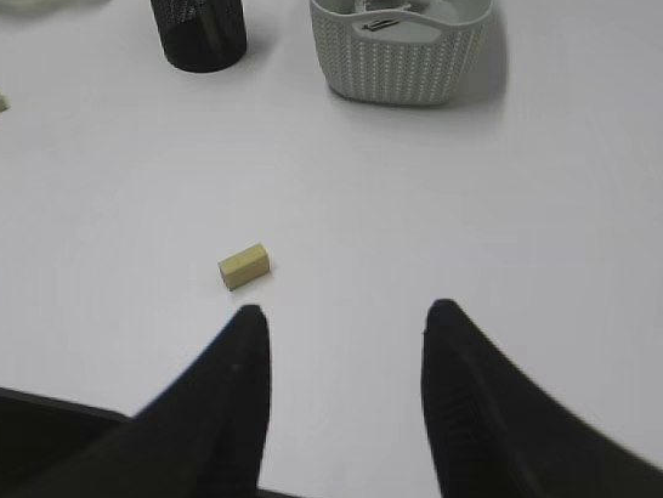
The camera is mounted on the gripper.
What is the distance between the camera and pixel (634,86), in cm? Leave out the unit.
51.7
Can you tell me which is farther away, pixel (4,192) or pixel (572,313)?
pixel (4,192)
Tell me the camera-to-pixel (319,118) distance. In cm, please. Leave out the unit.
49.8
